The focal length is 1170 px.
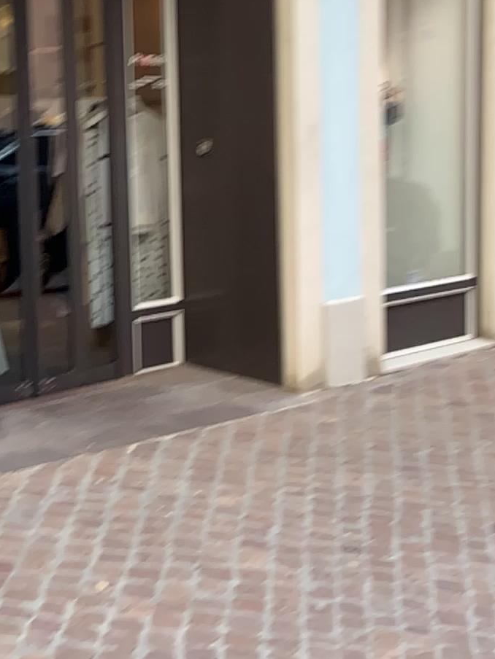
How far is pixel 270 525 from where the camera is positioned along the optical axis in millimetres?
3812

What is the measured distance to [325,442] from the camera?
472cm

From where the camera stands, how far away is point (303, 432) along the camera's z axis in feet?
15.9

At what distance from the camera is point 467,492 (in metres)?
4.24

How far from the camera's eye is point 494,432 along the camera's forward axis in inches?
195

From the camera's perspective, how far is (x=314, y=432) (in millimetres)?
4860

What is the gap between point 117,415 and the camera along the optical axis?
499cm

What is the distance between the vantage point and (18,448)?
4.40 metres
